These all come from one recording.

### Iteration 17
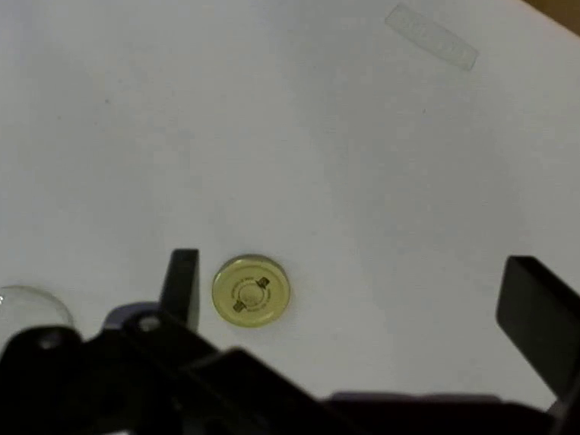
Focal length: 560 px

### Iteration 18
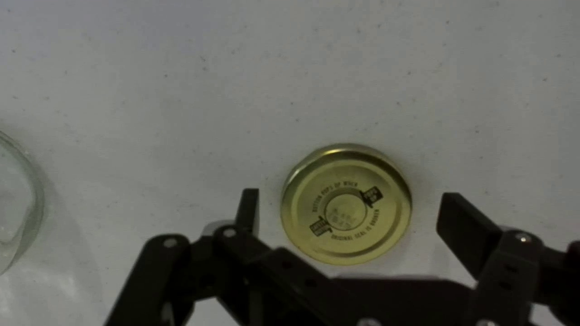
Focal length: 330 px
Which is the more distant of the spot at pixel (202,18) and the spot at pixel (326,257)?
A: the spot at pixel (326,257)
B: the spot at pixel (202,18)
A
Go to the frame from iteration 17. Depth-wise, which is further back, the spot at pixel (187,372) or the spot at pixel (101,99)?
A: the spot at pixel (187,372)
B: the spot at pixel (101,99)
B
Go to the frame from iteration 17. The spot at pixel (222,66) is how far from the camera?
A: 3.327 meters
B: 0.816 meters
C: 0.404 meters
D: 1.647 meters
C
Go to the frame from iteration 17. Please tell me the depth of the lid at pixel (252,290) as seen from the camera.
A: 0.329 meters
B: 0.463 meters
B
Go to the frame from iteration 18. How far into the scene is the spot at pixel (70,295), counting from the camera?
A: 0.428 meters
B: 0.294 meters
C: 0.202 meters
C
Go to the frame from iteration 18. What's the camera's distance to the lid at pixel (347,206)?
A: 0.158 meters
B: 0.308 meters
A
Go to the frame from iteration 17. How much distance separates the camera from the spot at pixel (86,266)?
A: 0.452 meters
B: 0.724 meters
A
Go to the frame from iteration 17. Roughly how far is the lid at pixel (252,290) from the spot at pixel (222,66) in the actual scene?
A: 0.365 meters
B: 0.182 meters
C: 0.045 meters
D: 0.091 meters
B
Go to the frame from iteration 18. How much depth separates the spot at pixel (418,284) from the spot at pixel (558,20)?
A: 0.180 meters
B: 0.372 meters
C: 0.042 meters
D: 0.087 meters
C
